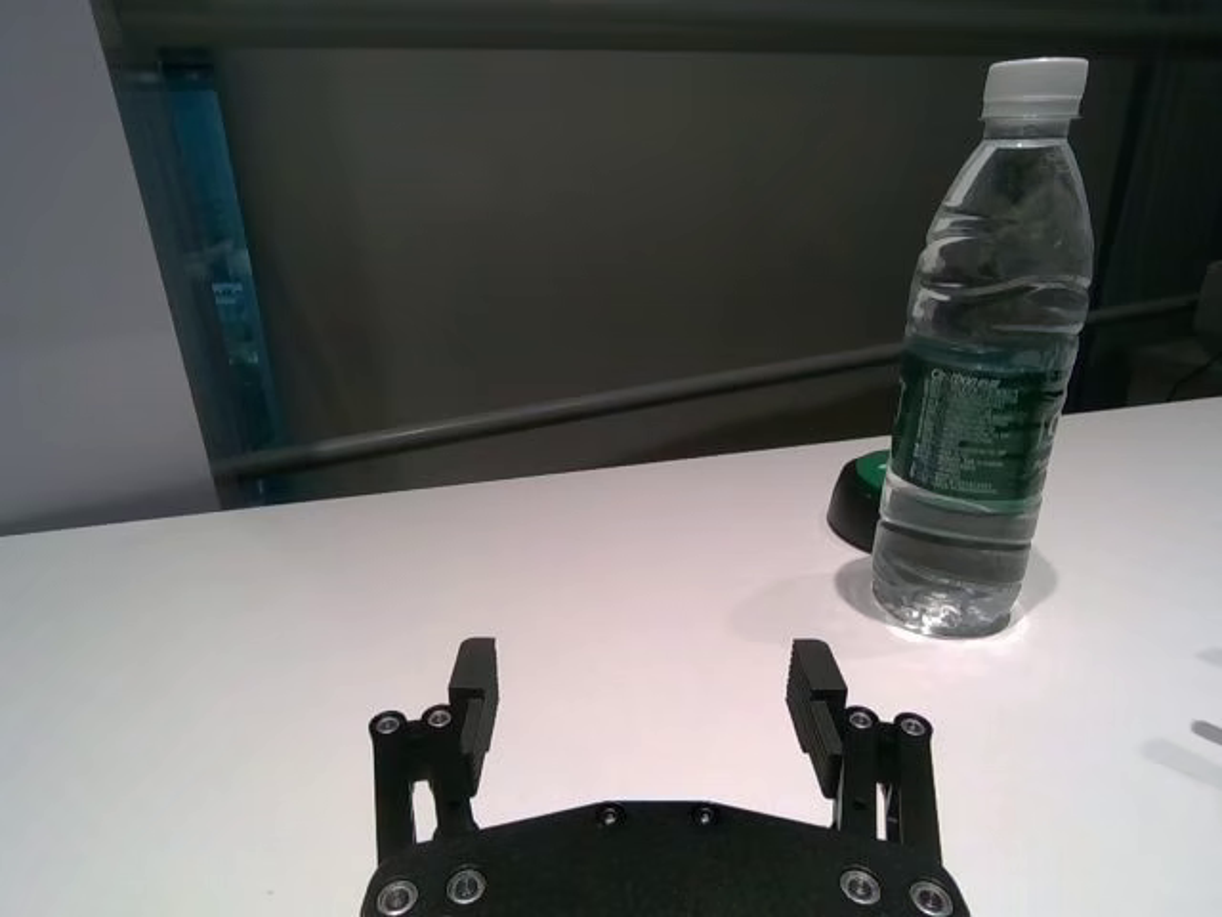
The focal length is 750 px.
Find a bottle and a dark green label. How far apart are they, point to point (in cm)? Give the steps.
Bottle: pixel (1003, 266), depth ≈ 25.8 cm
Dark green label: pixel (974, 428), depth ≈ 27.7 cm
Difference in the image plane ≈ 5.6 cm
Depth difference = 27.7 - 25.8 = 1.9 cm
Straight-line distance = sqrt(difference in the image plane^2 + depth difference^2) = sqrt(5.6^2 + 1.9^2) = 5.9 cm
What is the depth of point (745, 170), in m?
0.900
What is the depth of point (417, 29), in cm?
52.0
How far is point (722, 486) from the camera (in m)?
0.464
